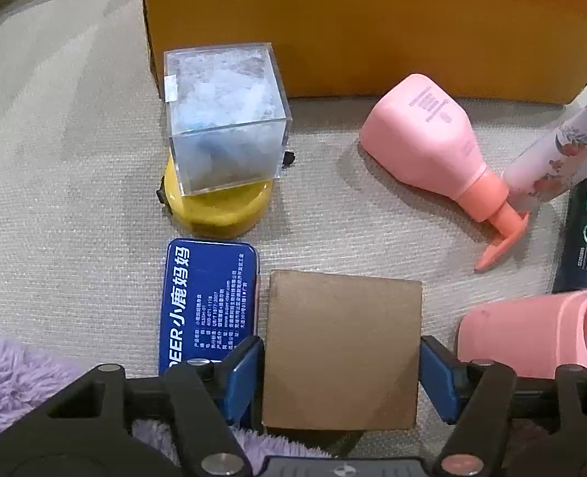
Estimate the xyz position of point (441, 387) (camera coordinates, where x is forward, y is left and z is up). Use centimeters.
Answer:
(10.7, -4.2, -4.3)

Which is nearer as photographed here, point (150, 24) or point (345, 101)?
point (150, 24)

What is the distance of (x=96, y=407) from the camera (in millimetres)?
81

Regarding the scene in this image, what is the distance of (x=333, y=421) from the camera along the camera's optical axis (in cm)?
12.8

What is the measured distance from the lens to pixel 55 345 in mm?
167

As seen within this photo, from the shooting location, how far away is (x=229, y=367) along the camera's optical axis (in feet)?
0.356

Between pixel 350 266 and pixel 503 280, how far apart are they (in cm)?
8.6

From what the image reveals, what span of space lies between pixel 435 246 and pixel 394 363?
95 mm

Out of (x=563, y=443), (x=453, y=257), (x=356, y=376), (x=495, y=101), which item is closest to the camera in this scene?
(x=563, y=443)

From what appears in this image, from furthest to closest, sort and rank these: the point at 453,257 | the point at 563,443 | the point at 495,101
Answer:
the point at 495,101 → the point at 453,257 → the point at 563,443

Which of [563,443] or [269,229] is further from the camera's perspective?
[269,229]

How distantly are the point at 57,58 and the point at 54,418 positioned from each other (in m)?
0.277

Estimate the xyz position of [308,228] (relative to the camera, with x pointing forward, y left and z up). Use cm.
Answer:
(20.7, -0.8, 0.5)

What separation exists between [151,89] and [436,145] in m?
0.177

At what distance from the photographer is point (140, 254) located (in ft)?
0.634

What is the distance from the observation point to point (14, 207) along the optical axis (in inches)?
7.64

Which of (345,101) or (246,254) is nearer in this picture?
(246,254)

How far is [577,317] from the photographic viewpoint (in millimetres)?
113

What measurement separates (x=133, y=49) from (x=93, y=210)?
0.131 meters

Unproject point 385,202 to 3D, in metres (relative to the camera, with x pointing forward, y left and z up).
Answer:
(0.217, -0.049, 0.020)

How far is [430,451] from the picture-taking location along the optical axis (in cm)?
16.3

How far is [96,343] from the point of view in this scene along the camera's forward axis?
0.561 feet

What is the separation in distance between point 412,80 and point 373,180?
0.195 ft
